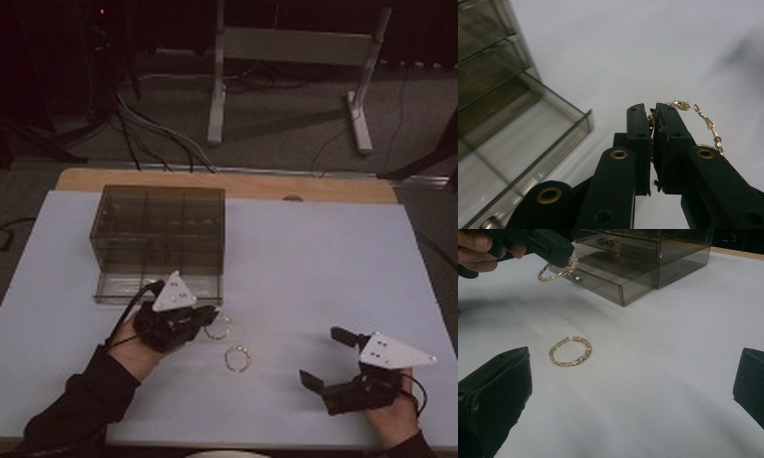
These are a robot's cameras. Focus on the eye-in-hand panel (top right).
Q: Could you estimate how far point (519, 193) is from the camera in metres? Roughly is fine. Number only.
A: 0.15
Q: which is nearer, point (489, 218) or point (704, 137)
A: point (489, 218)
Q: Distance of point (519, 193) relative to point (728, 76) in metres? Roughly is fine. Number only.
A: 0.24
Q: What is the distance between the camera and point (560, 91) in metres? Roughly is fine. Number only.
A: 0.23
Q: I'm wondering how far point (704, 137) is from point (560, 91). I need it in metres. Roughly is fine. Number only.
A: 0.15
Q: Which is the more distant of point (563, 41) and point (484, 172)?
A: point (563, 41)
